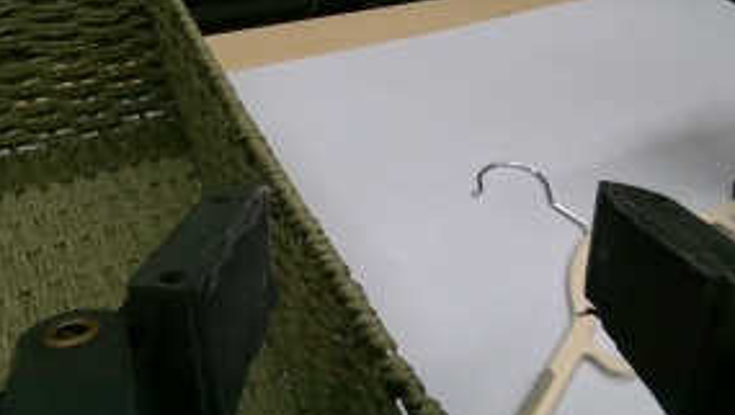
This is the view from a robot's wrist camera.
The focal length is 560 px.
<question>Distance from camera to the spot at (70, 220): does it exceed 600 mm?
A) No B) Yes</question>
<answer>A</answer>
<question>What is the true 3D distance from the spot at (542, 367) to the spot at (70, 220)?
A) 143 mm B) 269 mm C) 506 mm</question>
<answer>B</answer>
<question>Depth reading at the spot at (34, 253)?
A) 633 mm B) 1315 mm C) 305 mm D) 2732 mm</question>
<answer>C</answer>
